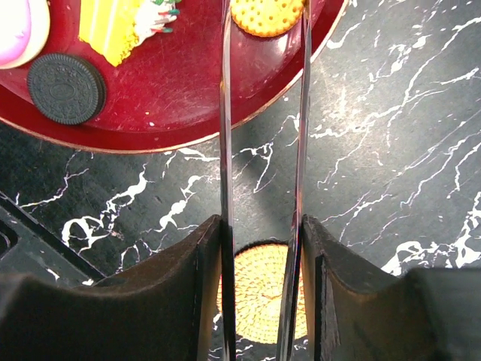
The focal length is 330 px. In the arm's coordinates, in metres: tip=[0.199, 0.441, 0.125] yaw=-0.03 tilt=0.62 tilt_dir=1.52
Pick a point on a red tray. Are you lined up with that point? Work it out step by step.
Red tray: at (157, 116)
Where the gripper would land, going straight down: (264, 172)
Offset right in the image ~ -0.075 m
Offset up in the image ~ 0.042 m
Image right, in the arm's axes = (cos(yaw), sin(yaw)) = (cos(-0.03), sin(-0.03)) = (1.000, -0.030)
Image up, in the arm's axes = (-sin(yaw), cos(yaw)) = (0.030, 1.000)
Move = offset right * image right + offset up * image up = -0.075 * (1.000, -0.030) + 0.042 * (0.030, 1.000) = (-0.074, 0.044) m
New position = tip + move = (0.199, 0.441) + (-0.074, 0.044) = (0.125, 0.485) m
Length of the move = sqrt((-0.074)**2 + 0.044**2) = 0.086 m
Lined up (within 0.02 m)? 0.086 >= 0.02, so no
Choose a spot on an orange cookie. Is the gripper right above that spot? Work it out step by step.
Orange cookie: at (265, 18)
Where the gripper would land, going straight down: (264, 172)
Offset right in the image ~ 0.002 m
Offset up in the image ~ 0.102 m
Image right, in the arm's axes = (cos(yaw), sin(yaw)) = (cos(-0.03), sin(-0.03)) = (1.000, -0.030)
Image up, in the arm's axes = (-sin(yaw), cos(yaw)) = (0.030, 1.000)
Move = offset right * image right + offset up * image up = 0.002 * (1.000, -0.030) + 0.102 * (0.030, 1.000) = (0.005, 0.102) m
New position = tip + move = (0.199, 0.441) + (0.005, 0.102) = (0.204, 0.543) m
Length of the move = sqrt(0.005**2 + 0.102**2) = 0.102 m
Lined up (within 0.02 m)? 0.102 >= 0.02, so no
